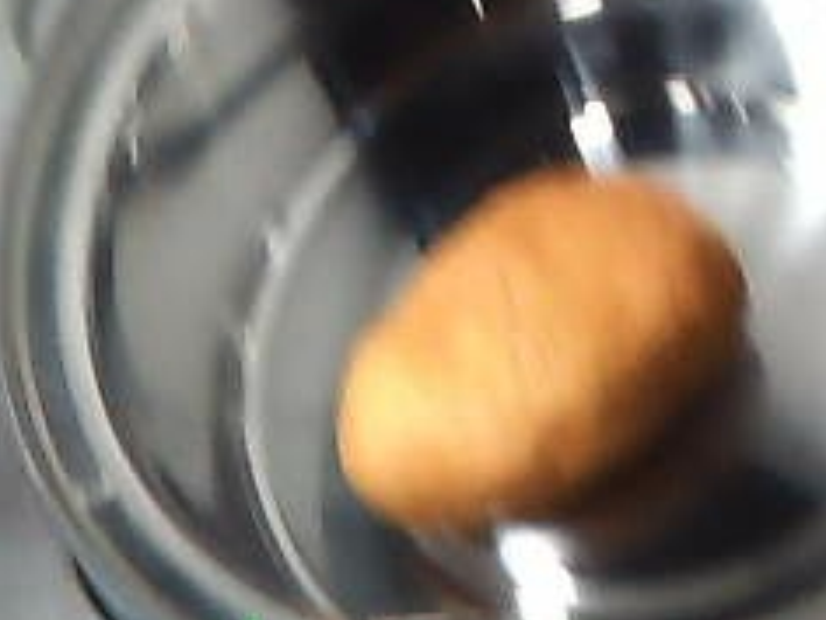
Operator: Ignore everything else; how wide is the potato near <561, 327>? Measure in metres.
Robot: I'd say 0.060 m.
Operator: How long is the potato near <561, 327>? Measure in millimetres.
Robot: Estimated 88 mm.
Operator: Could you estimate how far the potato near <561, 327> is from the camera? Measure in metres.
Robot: 0.315 m.
